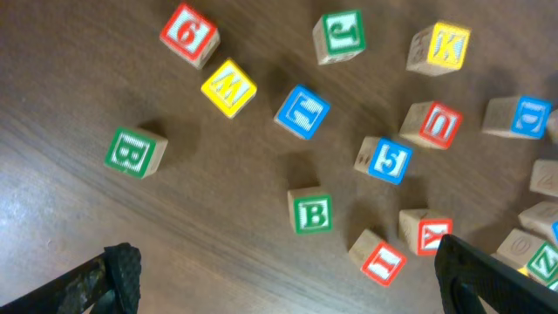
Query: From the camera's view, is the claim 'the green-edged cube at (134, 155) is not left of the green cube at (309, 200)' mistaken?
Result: Yes.
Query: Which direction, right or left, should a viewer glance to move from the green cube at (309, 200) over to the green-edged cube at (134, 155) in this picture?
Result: Left.
